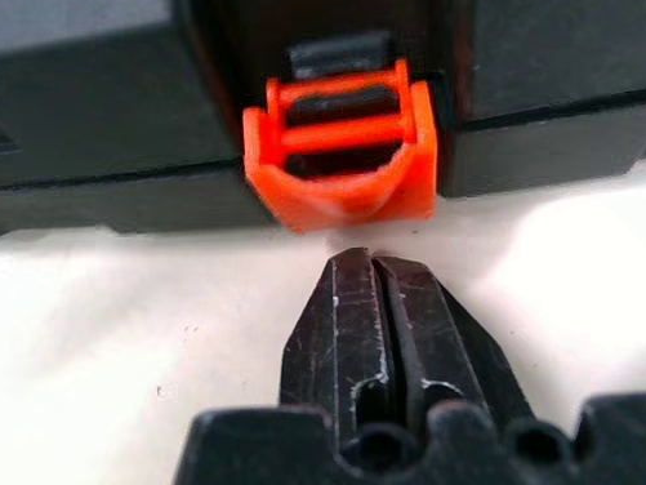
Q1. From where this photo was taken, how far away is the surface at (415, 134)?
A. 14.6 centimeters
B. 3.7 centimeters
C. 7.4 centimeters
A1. C. 7.4 centimeters

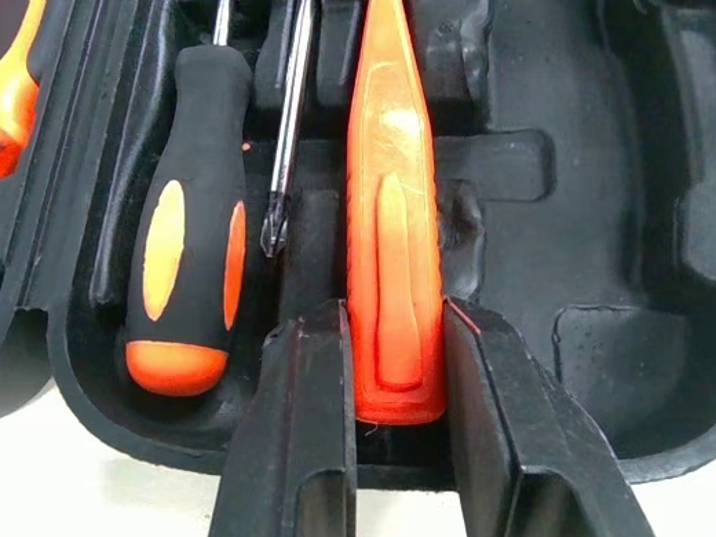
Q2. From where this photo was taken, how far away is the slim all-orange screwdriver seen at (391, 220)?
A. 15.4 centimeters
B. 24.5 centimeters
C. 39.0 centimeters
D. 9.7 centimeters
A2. D. 9.7 centimeters

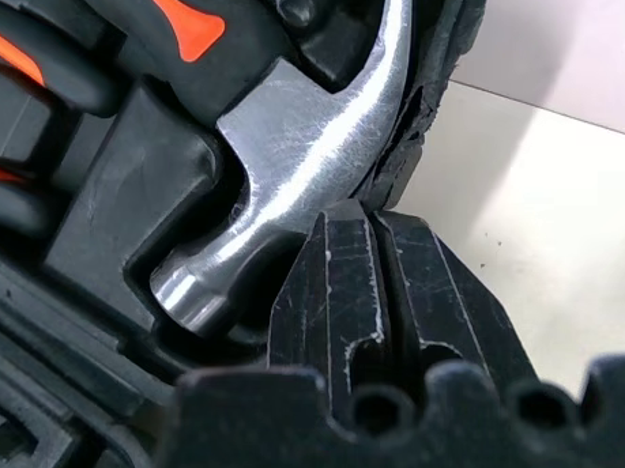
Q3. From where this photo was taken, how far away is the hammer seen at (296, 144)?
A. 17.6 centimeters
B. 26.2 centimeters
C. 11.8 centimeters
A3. C. 11.8 centimeters

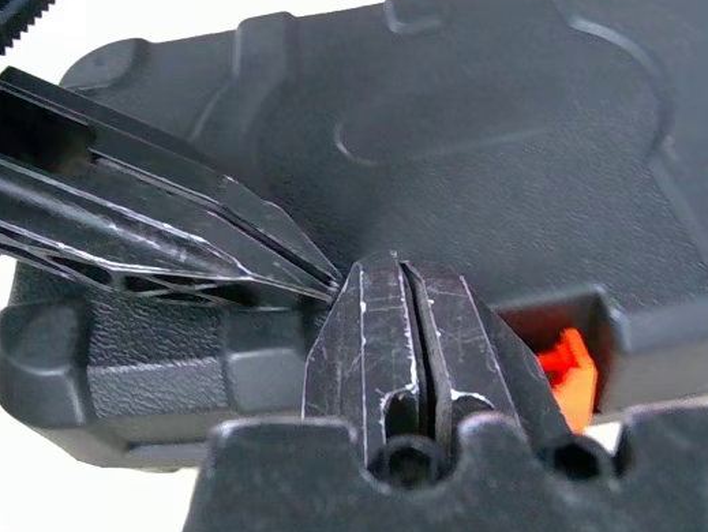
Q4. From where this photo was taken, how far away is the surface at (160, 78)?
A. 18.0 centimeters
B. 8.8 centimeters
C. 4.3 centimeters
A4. A. 18.0 centimeters

